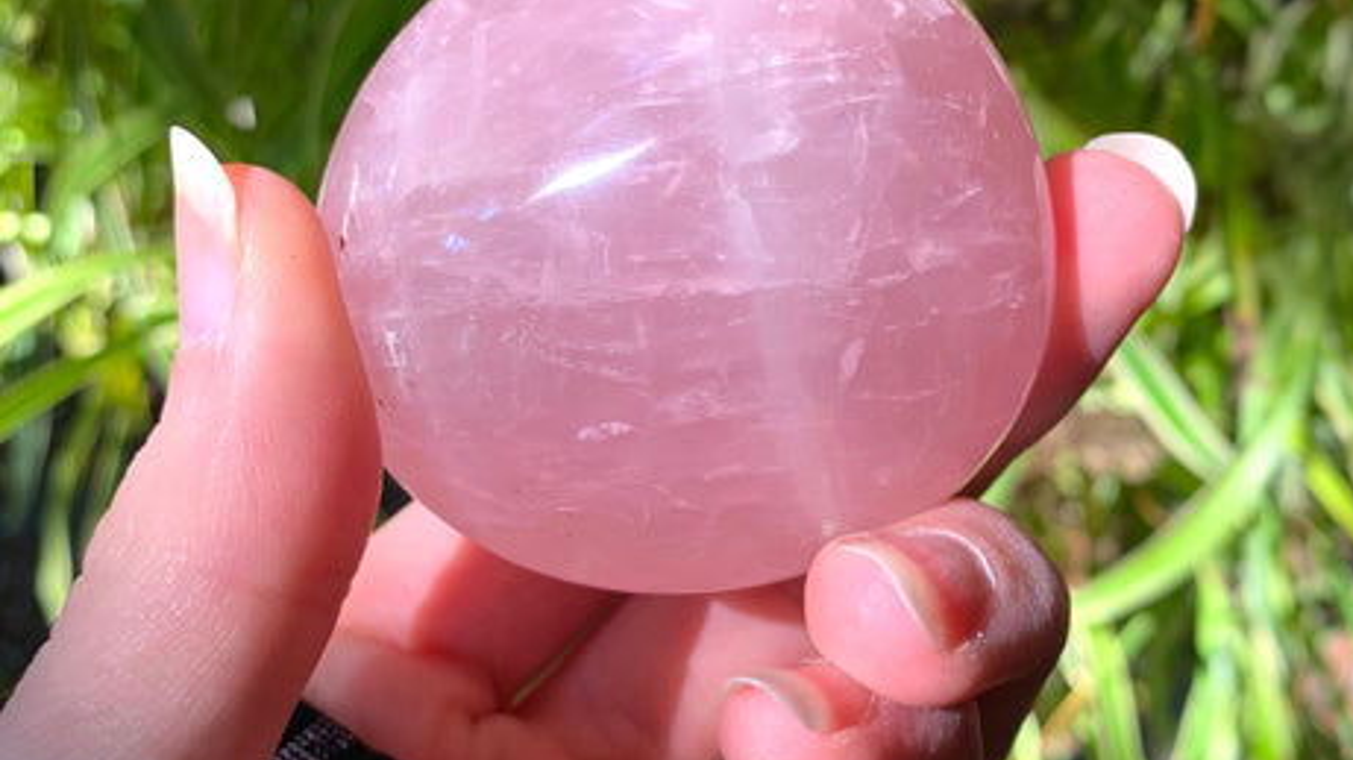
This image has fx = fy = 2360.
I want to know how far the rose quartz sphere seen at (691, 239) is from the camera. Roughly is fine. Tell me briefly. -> It's roughly 20 centimetres from the lens.
